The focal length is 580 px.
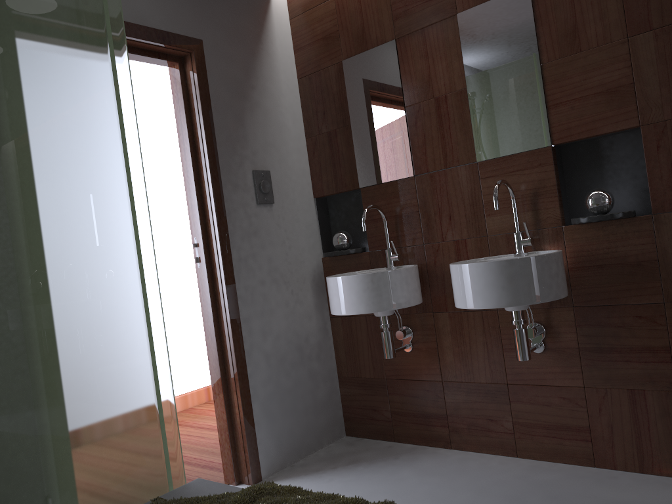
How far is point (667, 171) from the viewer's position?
79.9 inches

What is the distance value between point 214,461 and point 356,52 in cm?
216

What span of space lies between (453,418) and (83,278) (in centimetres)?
187

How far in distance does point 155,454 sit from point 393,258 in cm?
155

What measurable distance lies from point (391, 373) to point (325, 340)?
398 mm

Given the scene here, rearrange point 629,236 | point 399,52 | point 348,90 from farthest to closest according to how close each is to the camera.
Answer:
point 348,90 > point 399,52 > point 629,236

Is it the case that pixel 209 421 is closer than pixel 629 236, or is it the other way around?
pixel 629 236

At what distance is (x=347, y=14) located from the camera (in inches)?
112

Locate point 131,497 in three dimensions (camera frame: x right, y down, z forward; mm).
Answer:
(-474, 570, 1351)

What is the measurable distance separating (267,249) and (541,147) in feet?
4.27

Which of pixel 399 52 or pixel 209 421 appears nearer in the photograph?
pixel 399 52

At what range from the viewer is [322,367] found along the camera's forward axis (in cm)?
300

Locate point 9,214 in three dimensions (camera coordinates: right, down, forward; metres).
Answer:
(-0.68, -0.08, 1.21)

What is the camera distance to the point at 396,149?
272cm

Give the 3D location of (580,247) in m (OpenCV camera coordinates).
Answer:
(0.94, -0.02, 2.24)

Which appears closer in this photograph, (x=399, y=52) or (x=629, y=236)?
(x=629, y=236)

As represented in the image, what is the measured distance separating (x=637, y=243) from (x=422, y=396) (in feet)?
3.86

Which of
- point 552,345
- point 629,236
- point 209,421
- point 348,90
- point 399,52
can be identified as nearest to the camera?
point 629,236

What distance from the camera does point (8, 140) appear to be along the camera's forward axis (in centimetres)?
123

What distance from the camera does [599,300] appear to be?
2.21 m

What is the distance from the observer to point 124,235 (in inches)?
55.4

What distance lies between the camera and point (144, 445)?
54.7 inches

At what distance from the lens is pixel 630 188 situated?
2.21 metres
